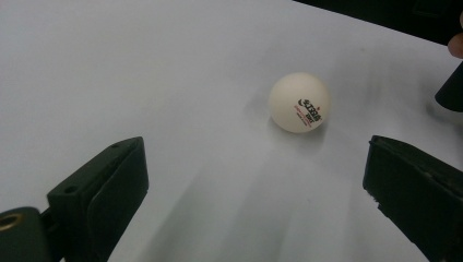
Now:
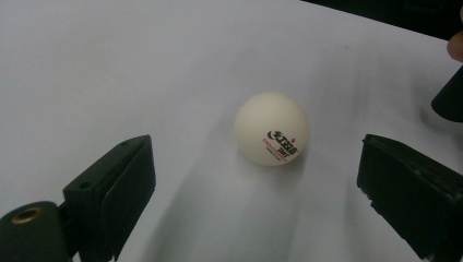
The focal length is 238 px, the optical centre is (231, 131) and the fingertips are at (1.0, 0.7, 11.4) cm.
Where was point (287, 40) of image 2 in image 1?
[310, 41]
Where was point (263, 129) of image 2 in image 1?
[294, 98]
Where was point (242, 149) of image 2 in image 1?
[275, 117]
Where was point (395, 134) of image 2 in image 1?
[403, 122]
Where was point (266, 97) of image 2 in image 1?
[297, 75]
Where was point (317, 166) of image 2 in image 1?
[335, 139]
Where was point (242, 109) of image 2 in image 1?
[276, 86]
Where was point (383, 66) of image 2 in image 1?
[394, 65]
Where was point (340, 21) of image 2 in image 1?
[357, 28]
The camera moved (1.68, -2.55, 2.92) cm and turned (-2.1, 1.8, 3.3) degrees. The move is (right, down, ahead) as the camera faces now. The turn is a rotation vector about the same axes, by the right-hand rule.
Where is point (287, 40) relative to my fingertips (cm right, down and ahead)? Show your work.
Same point in image 1: (310, 41)
Lens distortion: small, but there's too little parallax to triangulate reliably
Estimated depth ≈ 23.2 cm
Right of the camera = (x − centre x) × depth ÷ focal length = (287 − 231) × 23.2 ÷ 238 = 5.5 cm
Down from the camera = (y − centre y) × depth ÷ focal length = (40 − 131) × 23.2 ÷ 238 = -8.9 cm
Offset = (right, down, depth) − fingertips = (5.5, -8.9, 23.2) − (1.0, 0.7, 11.4) = (4.5, -9.6, 11.8) cm
Between the fingers? no
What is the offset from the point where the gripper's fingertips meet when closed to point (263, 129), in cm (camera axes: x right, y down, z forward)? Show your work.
Same point in image 1: (294, 98)
Lens distortion: small
With the camera's turn undone = (294, 98) rotated by (2.1, -1.8, -3.3) degrees = (284, 86)
Parallax in y = 86 − 129 = -43 px
Pixels from centre = 86 − 131 = -45 px
Depth = (focal length × move down − pixels from centre × move ahead) ÷ parallax = (238 × (-2.55) − (-45) × 2.92) ÷ (-43) = (-606.9 − (-131.4)) ÷ (-43) = -475.5 ÷ (-43) = 11.1 cm
Right of the camera = (x − centre x) × depth ÷ focal length = (263 − 231) × 11.1 ÷ 238 = 1.5 cm
Down from the camera = (y − centre y) × depth ÷ focal length = (129 − 131) × 11.1 ÷ 238 = -0.1 cm
Offset = (right, down, depth) − fingertips = (1.5, -0.1, 11.1) − (1.0, 0.7, 11.4) = (0.5, -0.8, -0.3) cm
Between the fingers? yes
